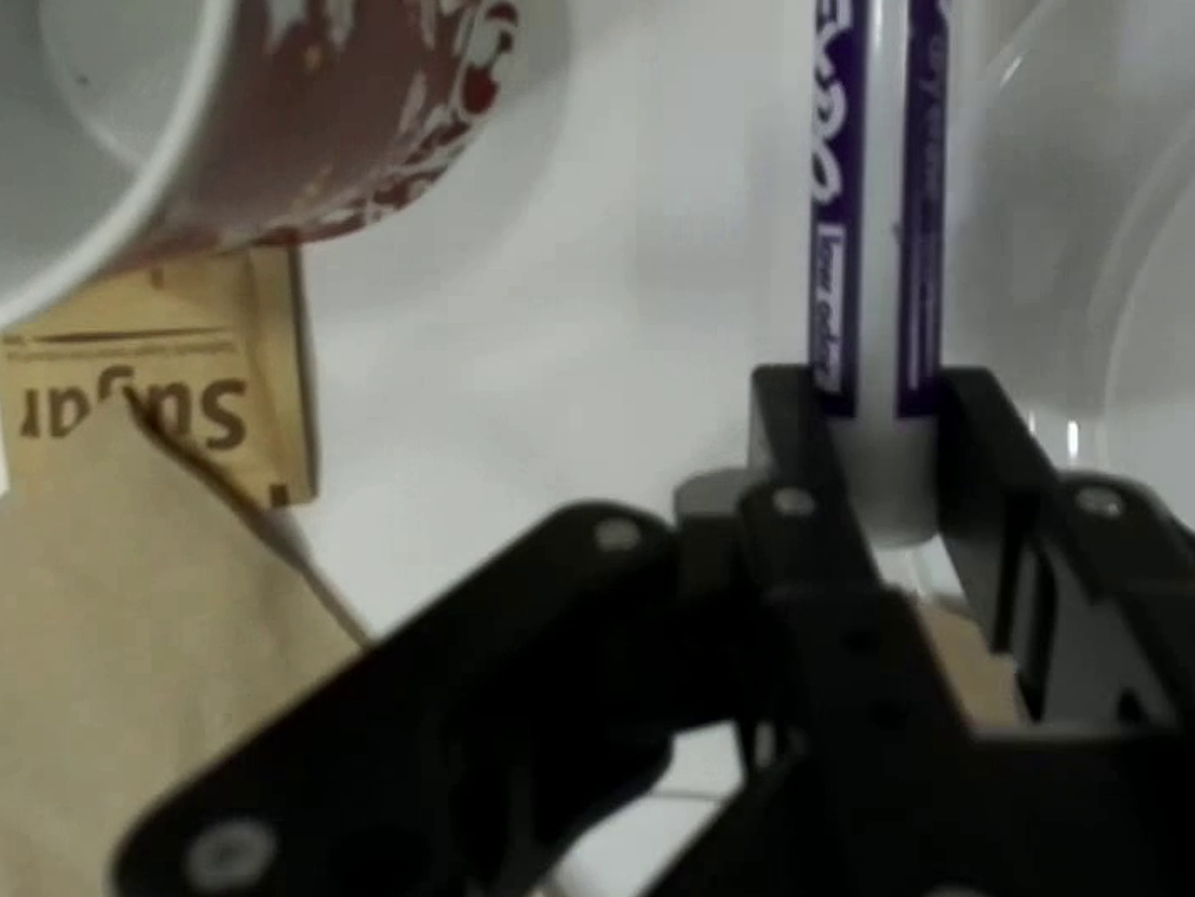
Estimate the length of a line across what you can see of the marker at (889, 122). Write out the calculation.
Real size: about 1.7 cm
Opposite edges: (814, 120), (948, 124)
Size in the image = sqrt((948 - 814)^2 + (124 - 120)^2) = 134 px
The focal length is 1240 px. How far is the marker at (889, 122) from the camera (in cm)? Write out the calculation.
Distance = focal length * real size / size in the image = 1240 * 1.7 / 134 = 15.7 cm
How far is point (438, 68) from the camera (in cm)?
16.8
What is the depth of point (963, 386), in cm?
15.9
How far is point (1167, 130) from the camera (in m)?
0.188
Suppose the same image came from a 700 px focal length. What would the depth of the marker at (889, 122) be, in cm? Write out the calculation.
Distance = focal length * real size / size in the image = 700 * 1.7 / 134 = 8.9 cm
